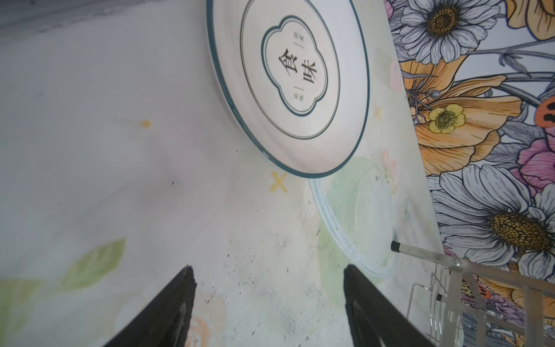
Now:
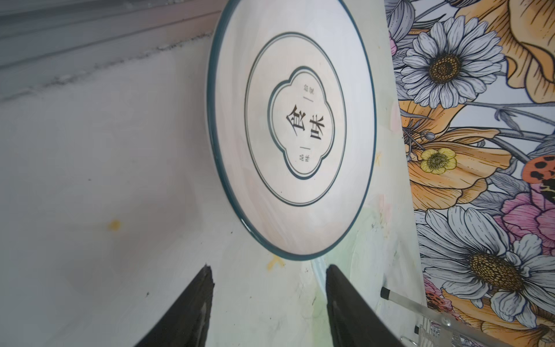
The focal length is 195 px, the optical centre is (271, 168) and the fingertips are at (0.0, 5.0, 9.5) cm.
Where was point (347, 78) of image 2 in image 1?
[337, 29]
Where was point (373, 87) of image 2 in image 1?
[362, 38]
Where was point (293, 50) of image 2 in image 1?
[282, 1]
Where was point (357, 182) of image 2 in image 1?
[353, 124]
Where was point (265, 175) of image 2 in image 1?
[263, 105]
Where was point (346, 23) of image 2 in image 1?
out of view
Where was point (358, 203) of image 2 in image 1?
[354, 140]
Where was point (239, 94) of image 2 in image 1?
[234, 32]
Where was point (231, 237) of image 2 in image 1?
[236, 155]
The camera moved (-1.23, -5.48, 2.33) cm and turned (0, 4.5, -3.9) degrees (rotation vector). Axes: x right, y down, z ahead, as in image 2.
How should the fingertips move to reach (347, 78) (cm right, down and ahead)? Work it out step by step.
Same point in image 1: (337, 29)
Lens distortion: small, but non-square pixels can throw off triangulation
Depth ≈ 19.7 cm
Right of the camera ≈ 7.7 cm
Down from the camera ≈ -8.5 cm
From the fingertips = (right, down, depth) - fingertips = (7.7, -8.5, 19.7) - (0.0, 5.0, 9.5) = (7.7, -13.5, 10.2) cm
Between the fingers? no
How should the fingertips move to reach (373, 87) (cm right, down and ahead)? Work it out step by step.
Same point in image 1: (362, 38)
Lens distortion: small, but non-square pixels can throw off triangulation
Depth ≈ 21.2 cm
Right of the camera ≈ 11.1 cm
Down from the camera ≈ -8.2 cm
From the fingertips = (right, down, depth) - fingertips = (11.1, -8.2, 21.2) - (0.0, 5.0, 9.5) = (11.1, -13.2, 11.7) cm
Between the fingers? no
